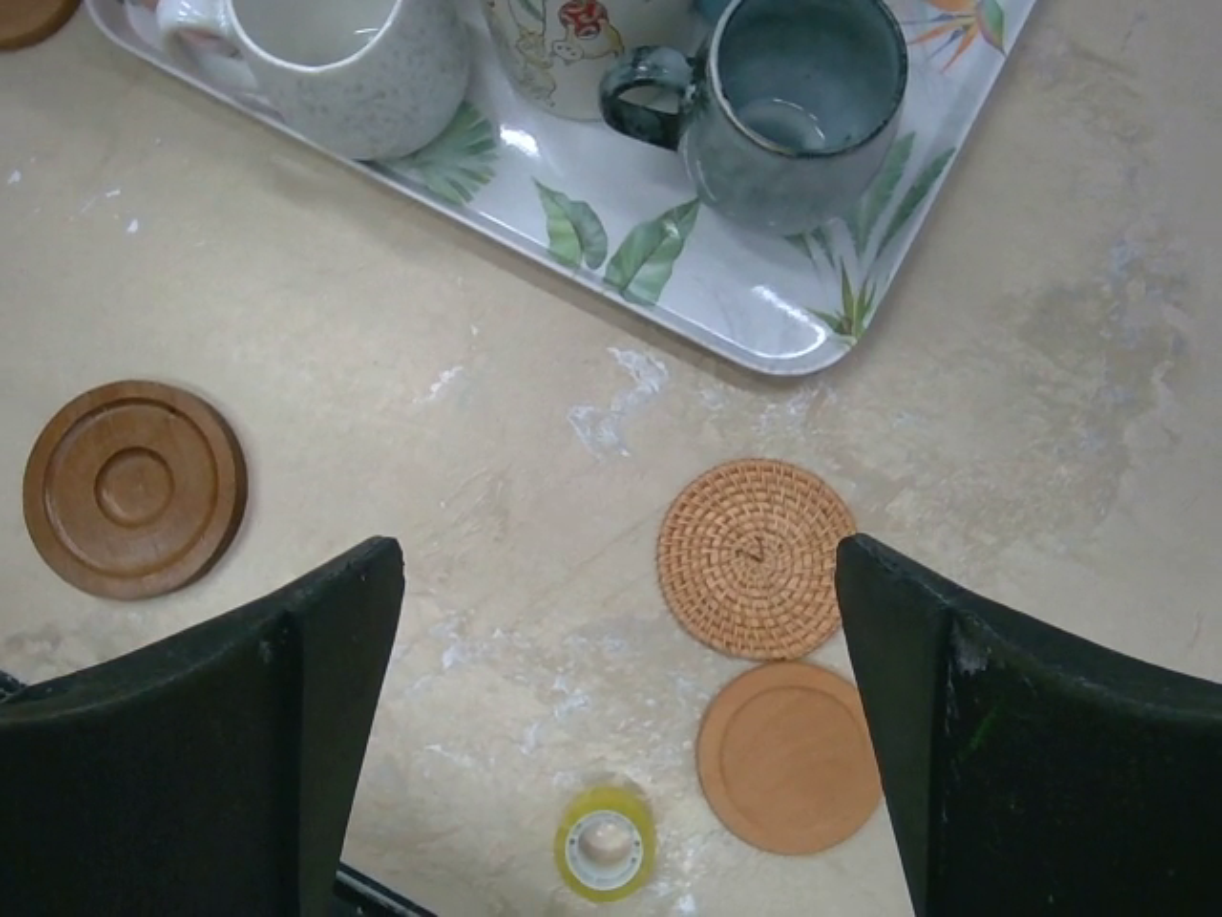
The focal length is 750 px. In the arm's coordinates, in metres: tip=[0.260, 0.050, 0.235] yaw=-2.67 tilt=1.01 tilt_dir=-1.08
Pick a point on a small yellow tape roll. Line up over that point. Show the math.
Small yellow tape roll: pixel (604, 816)
Spot straight below the gripper: (634, 552)
Gap right in the picture: about -0.016 m
Gap up in the picture: about -0.126 m
Picture right, in the arm's axes = (cos(yaw), sin(yaw)) = (cos(-2.67), sin(-2.67)) = (-0.891, -0.454)
Picture up, in the arm's axes = (-sin(yaw), cos(yaw)) = (0.454, -0.891)
Move = gap right * picture right + gap up * picture up = -0.016 * (-0.891, -0.454) + (-0.126) * (0.454, -0.891) = (-0.043, 0.120) m
New position = tip + move = (0.260, 0.050) + (-0.043, 0.120) = (0.217, 0.170) m
Distance to move = sqrt((-0.043)^2 + 0.120^2) = 0.127 m
Lined up before the move (within 0.02 m)? 0.127 >= 0.02, so no
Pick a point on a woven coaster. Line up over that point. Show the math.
Woven coaster: pixel (749, 539)
Spot straight below the gripper: (634, 552)
Gap right in the picture: about 0.056 m
Gap up in the picture: about 0.006 m
Picture right, in the arm's axes = (cos(yaw), sin(yaw)) = (cos(-2.67), sin(-2.67)) = (-0.891, -0.454)
Picture up, in the arm's axes = (-sin(yaw), cos(yaw)) = (0.454, -0.891)
Move = gap right * picture right + gap up * picture up = 0.056 * (-0.891, -0.454) + 0.006 * (0.454, -0.891) = (-0.047, -0.031) m
New position = tip + move = (0.260, 0.050) + (-0.047, -0.031) = (0.213, 0.019) m
Distance to move = sqrt((-0.047)^2 + (-0.031)^2) = 0.056 m
Lined up before the move (within 0.02 m)? 0.056 >= 0.02, so no
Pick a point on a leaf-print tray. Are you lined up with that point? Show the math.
Leaf-print tray: pixel (583, 199)
Spot straight below the gripper: (634, 552)
Gap right in the picture: about -0.025 m
Gap up in the picture: about 0.179 m
Picture right, in the arm's axes = (cos(yaw), sin(yaw)) = (cos(-2.67), sin(-2.67)) = (-0.891, -0.454)
Picture up, in the arm's axes = (-sin(yaw), cos(yaw)) = (0.454, -0.891)
Move = gap right * picture right + gap up * picture up = -0.025 * (-0.891, -0.454) + 0.179 * (0.454, -0.891) = (0.104, -0.148) m
New position = tip + move = (0.260, 0.050) + (0.104, -0.148) = (0.364, -0.098) m
Distance to move = sqrt(0.104^2 + (-0.148)^2) = 0.181 m
Lined up (within 0.02 m)? 0.181 >= 0.02, so no
